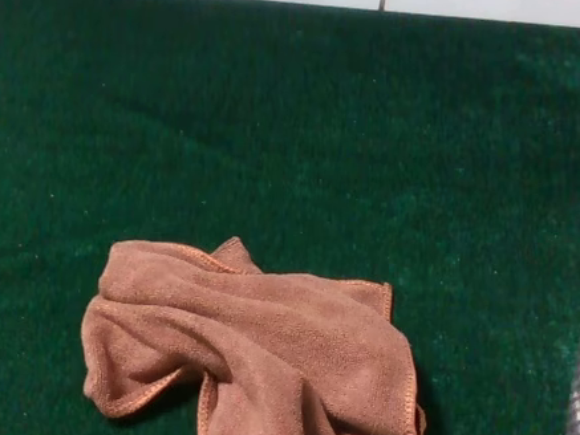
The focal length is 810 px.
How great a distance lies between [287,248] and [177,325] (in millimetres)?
111

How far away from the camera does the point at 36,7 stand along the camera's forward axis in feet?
2.229

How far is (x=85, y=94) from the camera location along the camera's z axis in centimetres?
60.3

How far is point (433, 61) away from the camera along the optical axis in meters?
0.645

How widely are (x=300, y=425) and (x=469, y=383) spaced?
11.3 cm

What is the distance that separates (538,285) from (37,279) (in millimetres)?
301

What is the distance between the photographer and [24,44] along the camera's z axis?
64.3 cm

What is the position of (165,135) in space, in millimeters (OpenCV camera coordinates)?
(-90, -59, 576)

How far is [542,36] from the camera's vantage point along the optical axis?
26.46 inches

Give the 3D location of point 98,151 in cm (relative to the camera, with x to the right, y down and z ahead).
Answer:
(-13.4, -4.6, 56.1)

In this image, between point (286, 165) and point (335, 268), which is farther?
point (286, 165)

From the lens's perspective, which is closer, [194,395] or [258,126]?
[194,395]

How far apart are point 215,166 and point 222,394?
0.183 meters

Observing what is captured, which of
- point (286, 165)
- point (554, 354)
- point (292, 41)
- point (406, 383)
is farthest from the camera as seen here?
point (292, 41)

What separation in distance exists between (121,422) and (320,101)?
0.947 feet

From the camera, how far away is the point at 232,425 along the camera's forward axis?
410mm

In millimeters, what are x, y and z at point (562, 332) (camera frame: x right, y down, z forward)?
(154, 65, 476)

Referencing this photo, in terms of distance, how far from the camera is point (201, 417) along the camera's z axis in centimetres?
42.5

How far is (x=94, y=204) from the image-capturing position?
20.77 inches

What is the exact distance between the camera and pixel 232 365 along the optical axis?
0.405 m

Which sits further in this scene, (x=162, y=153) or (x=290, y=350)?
(x=162, y=153)

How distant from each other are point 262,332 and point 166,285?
0.192 ft

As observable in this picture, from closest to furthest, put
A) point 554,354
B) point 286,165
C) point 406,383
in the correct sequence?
point 406,383
point 554,354
point 286,165
